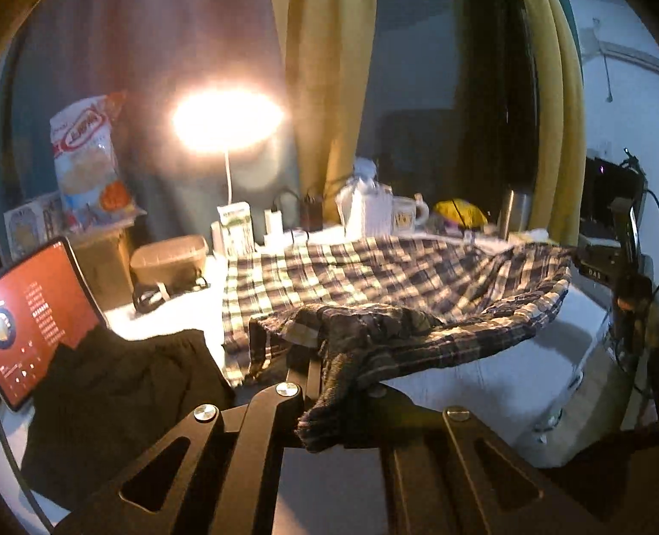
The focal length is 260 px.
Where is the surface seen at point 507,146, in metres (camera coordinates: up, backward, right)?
(0.533, -0.870, 0.775)

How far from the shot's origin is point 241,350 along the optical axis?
30.5 cm

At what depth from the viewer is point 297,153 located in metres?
0.536

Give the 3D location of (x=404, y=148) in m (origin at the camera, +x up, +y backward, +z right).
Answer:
(0.427, -0.849, 0.267)

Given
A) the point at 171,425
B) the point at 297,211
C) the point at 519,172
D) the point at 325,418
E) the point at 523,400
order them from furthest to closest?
the point at 519,172
the point at 297,211
the point at 523,400
the point at 171,425
the point at 325,418

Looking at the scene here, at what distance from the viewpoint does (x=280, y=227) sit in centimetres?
59.4

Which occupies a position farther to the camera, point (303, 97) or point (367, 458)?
point (303, 97)

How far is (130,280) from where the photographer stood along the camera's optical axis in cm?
38.3

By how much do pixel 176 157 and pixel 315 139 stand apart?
30.4cm

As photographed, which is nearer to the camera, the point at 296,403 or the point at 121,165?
the point at 296,403

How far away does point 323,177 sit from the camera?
60.5 cm

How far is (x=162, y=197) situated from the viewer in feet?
1.525

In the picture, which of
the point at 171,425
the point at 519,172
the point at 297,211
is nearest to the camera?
the point at 171,425

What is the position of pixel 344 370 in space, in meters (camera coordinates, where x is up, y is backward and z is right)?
(-0.034, -0.082, 0.005)

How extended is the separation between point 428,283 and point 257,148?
0.414m

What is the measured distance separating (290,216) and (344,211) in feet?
0.423

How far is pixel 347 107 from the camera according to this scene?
50.4cm

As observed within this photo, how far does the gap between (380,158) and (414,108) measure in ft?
0.923

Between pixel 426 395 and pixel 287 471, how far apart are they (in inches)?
6.56

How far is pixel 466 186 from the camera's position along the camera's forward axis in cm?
103.2

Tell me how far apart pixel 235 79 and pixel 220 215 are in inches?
10.69

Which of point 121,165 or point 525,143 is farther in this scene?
point 525,143

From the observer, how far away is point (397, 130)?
817 mm
